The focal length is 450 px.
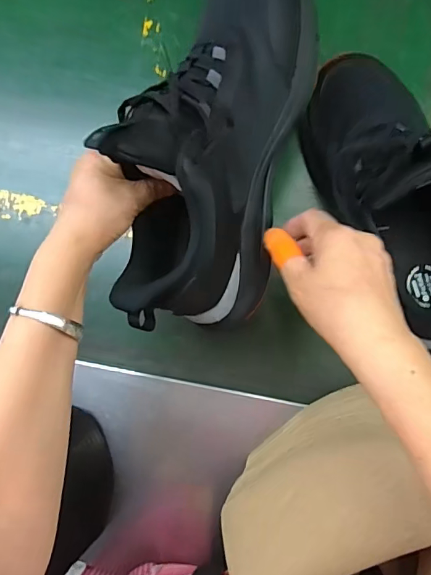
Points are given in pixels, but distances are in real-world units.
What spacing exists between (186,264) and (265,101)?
143 millimetres

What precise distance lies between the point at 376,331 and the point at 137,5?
49.3cm

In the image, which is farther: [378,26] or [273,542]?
[378,26]

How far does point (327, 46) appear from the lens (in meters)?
0.544

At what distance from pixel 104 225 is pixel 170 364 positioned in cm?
22.5

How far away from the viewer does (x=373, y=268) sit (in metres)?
0.293

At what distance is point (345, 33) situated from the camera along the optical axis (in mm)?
539

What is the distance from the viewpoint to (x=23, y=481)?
0.287 meters

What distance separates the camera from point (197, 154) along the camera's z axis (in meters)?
0.328

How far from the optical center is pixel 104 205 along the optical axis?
0.359 m

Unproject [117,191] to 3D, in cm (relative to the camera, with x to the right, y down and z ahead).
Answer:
(-8.0, -7.6, 37.0)

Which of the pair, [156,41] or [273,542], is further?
[156,41]

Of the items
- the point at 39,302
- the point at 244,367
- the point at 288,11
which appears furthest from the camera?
the point at 244,367

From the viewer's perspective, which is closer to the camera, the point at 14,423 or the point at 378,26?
the point at 14,423

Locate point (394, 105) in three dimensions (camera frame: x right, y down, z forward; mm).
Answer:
(176, -176, 450)

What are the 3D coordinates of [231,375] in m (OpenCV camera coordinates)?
(0.019, 0.108, 0.525)

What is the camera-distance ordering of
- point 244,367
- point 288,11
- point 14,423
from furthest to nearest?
1. point 244,367
2. point 288,11
3. point 14,423

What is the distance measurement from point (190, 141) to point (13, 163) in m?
0.333

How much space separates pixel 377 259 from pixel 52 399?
25.0 cm

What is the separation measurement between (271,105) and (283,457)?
308mm

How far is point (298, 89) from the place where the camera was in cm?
38.1

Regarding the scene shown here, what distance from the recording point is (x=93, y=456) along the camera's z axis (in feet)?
1.640

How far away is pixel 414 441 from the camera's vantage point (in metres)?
0.248
